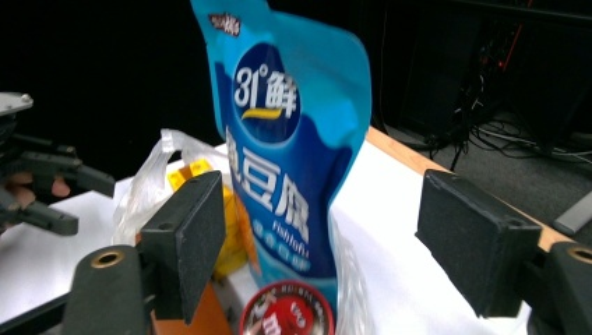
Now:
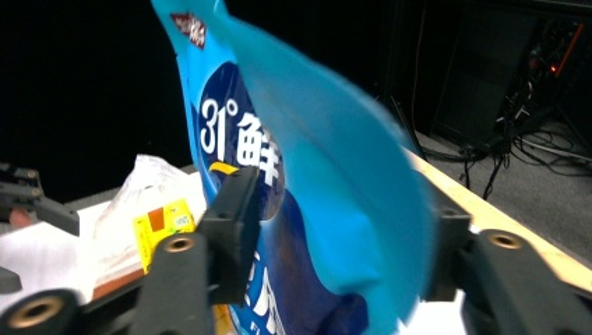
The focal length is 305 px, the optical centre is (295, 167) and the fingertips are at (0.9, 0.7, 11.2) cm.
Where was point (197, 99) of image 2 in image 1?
[232, 70]
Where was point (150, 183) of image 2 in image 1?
[177, 147]
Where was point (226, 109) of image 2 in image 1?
[259, 72]
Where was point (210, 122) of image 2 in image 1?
[244, 83]
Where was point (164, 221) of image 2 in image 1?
[192, 174]
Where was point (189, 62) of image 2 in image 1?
[221, 47]
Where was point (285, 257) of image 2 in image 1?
[302, 154]
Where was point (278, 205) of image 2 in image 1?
[295, 127]
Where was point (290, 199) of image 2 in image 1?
[304, 118]
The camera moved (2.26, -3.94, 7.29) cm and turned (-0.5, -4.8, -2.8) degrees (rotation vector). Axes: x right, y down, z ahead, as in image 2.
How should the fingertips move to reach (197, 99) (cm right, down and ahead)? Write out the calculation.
Match in image 1: (232, 70)
Lens distortion: small
Corrected for the turn = (232, 70) rotated by (0.5, 4.8, 2.8) degrees = (263, 66)
Shift in x = 263 - 197 = 66 px
Pixels from centre = 263 - 295 = -32 px
Depth = (focal length * move right - pixels from centre * move ahead) / shift = (305 * 2.26 - (-32) * 7.29) / 66 = (689.3 - (-233.28)) / 66 = 922.58 / 66 = 14.0 cm
Right of the camera = (x - centre x) * depth / focal length = (197 - 295) * 14.0 / 305 = -4.5 cm
Down from the camera = (y - centre y) * depth / focal length = (99 - 167) * 14.0 / 305 = -3.1 cm
Offset = (right, down, depth) - fingertips = (-4.5, -3.1, 14.0) - (0.9, 0.7, 11.2) = (-5.4, -3.8, 2.8) cm
Between the fingers? no
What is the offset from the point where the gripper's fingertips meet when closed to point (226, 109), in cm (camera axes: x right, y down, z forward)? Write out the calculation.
Match in image 1: (259, 72)
Lens distortion: small
Corrected for the turn = (259, 72) rotated by (0.5, 4.8, 2.8) degrees = (289, 69)
Shift in x = 289 - 226 = 63 px
Pixels from centre = 289 - 295 = -6 px
Depth = (focal length * move right - pixels from centre * move ahead) / shift = (305 * 2.26 - (-6) * 7.29) / 63 = (689.3 - (-43.74)) / 63 = 733.04 / 63 = 11.6 cm
Right of the camera = (x - centre x) * depth / focal length = (226 - 295) * 11.6 / 305 = -2.6 cm
Down from the camera = (y - centre y) * depth / focal length = (109 - 167) * 11.6 / 305 = -2.2 cm
Offset = (right, down, depth) - fingertips = (-2.6, -2.2, 11.6) - (0.9, 0.7, 11.2) = (-3.5, -2.9, 0.4) cm
Between the fingers? no
